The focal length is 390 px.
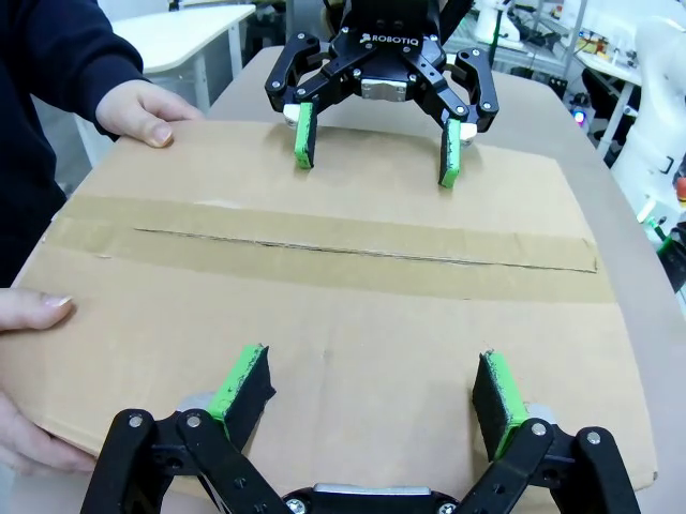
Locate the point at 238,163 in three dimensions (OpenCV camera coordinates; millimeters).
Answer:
(-69, -65, 242)

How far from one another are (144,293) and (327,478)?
0.12 m

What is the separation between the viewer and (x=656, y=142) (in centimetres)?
45.5

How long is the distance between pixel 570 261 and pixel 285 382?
0.16 metres

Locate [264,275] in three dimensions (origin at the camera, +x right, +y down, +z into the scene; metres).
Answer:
(-0.038, 0.006, 0.179)

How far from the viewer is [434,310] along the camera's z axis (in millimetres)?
167

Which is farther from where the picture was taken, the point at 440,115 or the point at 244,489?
the point at 440,115

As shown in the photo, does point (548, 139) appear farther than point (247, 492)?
Yes

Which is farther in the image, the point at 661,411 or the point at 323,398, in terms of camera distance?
the point at 661,411

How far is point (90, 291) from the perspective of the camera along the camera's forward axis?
0.17 metres

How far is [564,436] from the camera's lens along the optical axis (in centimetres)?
9.0

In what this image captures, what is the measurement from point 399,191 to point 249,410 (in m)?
0.15

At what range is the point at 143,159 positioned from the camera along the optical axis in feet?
0.82

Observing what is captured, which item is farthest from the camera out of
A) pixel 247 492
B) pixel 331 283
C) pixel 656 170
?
pixel 656 170

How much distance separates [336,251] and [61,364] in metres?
0.14

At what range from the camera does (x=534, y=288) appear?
17.6 cm

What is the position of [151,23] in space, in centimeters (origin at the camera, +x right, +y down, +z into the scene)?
(-63.6, -79.2, 99.9)

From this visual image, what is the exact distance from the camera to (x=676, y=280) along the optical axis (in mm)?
462

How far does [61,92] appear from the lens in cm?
28.4

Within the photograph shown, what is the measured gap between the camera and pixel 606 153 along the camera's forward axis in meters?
1.59

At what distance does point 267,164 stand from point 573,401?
0.706 ft

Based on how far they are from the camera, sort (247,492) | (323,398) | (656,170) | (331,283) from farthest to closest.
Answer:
(656,170)
(331,283)
(323,398)
(247,492)

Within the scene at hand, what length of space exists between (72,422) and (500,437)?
0.518ft
